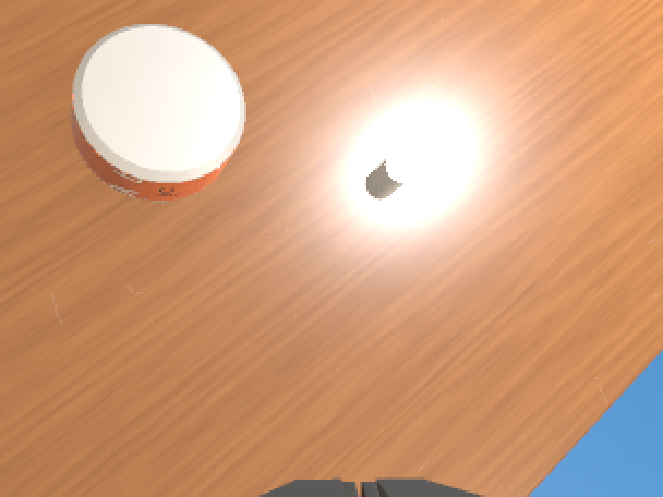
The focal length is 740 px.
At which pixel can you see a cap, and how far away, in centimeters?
(389, 175), 40.3 centimeters

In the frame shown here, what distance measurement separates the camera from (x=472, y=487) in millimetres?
400

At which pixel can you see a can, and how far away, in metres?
(155, 112), 0.357 metres

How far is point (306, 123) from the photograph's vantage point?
0.43 m

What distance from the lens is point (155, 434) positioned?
0.35 metres

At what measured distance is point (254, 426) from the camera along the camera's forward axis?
1.202 feet

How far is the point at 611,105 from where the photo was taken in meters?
0.51

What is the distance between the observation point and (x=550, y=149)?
0.48 meters

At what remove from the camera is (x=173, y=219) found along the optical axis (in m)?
0.38
